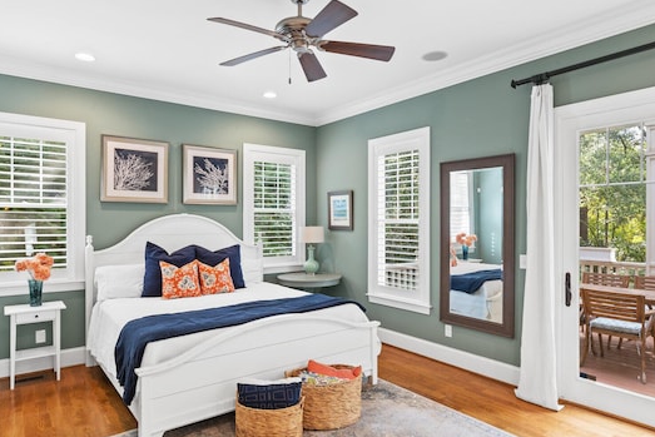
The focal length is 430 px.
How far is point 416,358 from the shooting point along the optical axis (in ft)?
14.3

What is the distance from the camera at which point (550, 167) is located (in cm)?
325

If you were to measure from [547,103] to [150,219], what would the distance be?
3.95 metres

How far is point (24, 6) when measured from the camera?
9.67 ft

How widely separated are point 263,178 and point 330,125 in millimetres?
1142

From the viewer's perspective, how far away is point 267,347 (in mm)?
3012

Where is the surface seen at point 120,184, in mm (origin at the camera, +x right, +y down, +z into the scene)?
(-2113, -345, 4483)

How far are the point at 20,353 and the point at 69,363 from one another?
0.49 m

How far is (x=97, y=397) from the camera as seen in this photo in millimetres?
3457

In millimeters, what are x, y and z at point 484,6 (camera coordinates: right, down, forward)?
(1052, -1421, 2909)

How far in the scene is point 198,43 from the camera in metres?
3.53

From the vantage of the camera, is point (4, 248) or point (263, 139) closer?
point (4, 248)

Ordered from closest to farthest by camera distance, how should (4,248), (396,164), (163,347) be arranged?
(163,347)
(4,248)
(396,164)

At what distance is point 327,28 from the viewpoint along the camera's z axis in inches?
93.8

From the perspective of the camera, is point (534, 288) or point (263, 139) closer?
point (534, 288)

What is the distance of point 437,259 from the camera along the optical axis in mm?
4319

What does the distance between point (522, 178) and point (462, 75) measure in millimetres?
1153

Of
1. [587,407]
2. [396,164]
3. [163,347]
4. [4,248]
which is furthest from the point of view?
[396,164]

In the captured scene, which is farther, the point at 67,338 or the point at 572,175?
the point at 67,338

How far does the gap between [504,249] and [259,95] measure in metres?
3.11

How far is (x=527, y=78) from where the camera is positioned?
3.48 meters

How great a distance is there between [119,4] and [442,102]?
9.40ft

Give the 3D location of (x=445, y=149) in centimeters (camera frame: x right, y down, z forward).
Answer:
(116, -68, 424)
